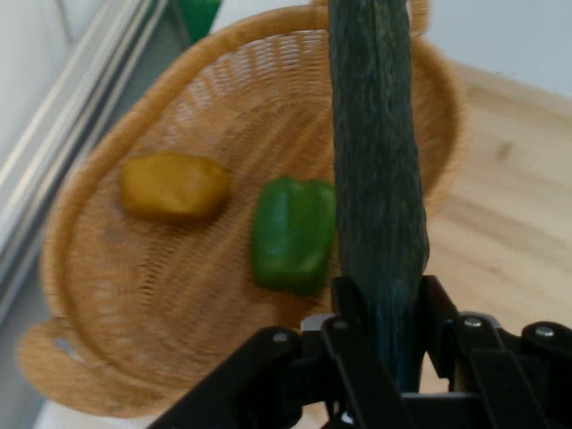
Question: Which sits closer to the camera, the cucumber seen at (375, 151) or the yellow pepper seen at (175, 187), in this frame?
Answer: the cucumber

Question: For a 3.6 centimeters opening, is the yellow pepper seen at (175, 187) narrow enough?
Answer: no

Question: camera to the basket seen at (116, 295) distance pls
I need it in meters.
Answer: roughly 0.436 meters

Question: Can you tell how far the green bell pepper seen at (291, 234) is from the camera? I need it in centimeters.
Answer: roughly 38.2 centimeters

